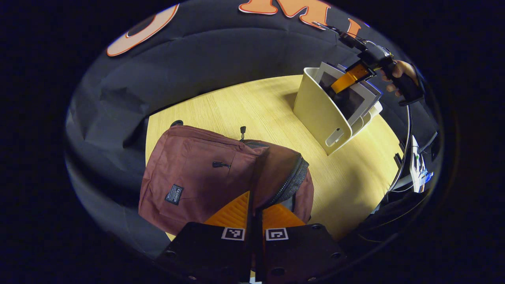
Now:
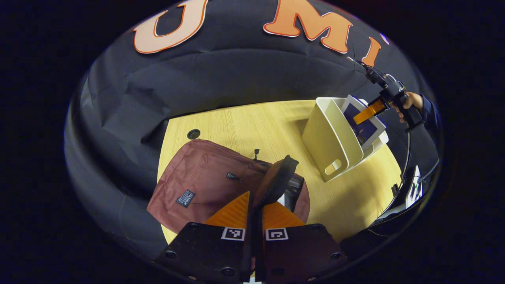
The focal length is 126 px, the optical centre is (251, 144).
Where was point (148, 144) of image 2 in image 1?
[132, 147]
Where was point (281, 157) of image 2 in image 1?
[275, 134]
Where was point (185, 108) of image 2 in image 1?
[164, 100]
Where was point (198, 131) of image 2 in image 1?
[180, 121]
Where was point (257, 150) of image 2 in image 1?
[243, 128]
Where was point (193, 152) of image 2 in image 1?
[173, 140]
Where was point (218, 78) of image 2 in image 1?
[193, 62]
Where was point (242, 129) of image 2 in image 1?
[227, 111]
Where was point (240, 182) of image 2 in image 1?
[229, 168]
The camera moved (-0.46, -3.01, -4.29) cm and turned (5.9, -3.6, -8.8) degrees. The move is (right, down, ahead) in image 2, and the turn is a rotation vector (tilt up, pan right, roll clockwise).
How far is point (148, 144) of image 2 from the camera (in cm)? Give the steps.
Same point in image 1: (132, 147)
Lens distortion: too large to triangulate
Estimated depth ≈ 41.0 cm
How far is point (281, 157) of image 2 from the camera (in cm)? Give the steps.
Same point in image 1: (275, 134)
Lens distortion: small
With the camera's turn undone = (275, 134) rotated by (-5.9, 3.6, 8.8) degrees = (284, 151)
Disparity in y = 151 − 157 = -6 px, too small to triangulate
Estimated depth ≈ 40.4 cm
